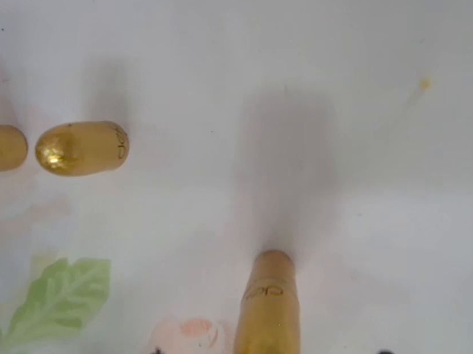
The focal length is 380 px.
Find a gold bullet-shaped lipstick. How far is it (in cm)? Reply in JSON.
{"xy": [265, 340], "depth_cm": 9.7}
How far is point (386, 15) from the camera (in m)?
0.151
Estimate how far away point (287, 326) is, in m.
0.103
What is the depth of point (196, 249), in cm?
16.2
